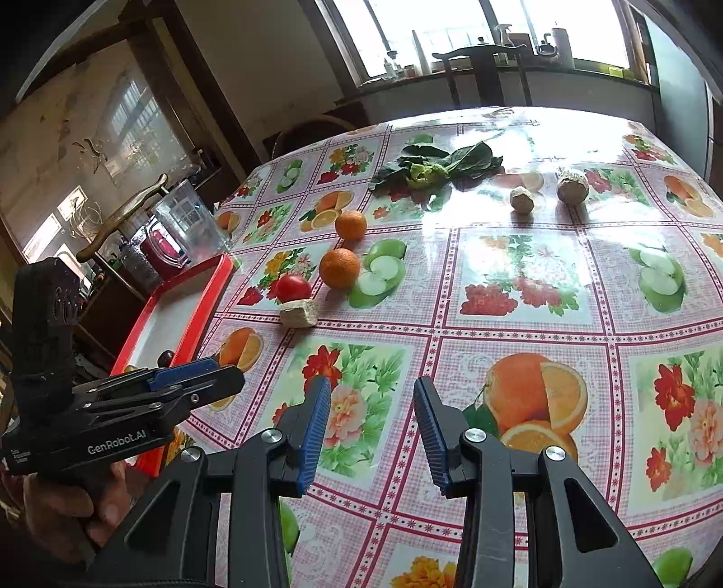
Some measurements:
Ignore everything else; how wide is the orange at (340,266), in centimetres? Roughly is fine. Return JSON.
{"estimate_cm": 4}

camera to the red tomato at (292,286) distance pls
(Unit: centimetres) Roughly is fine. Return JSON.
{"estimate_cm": 24}

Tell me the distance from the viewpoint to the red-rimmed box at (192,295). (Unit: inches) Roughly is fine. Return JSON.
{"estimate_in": 15}

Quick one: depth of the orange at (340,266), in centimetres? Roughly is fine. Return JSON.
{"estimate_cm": 23}

